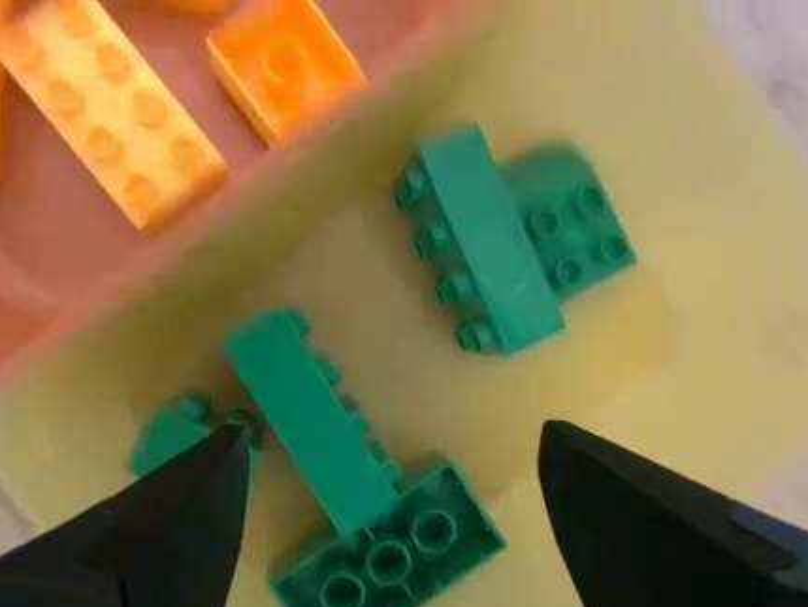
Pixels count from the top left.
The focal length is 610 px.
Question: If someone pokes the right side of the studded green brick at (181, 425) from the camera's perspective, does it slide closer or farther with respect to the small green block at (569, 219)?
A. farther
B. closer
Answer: A. farther

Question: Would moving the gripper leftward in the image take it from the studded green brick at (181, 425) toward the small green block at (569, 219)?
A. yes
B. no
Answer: B. no

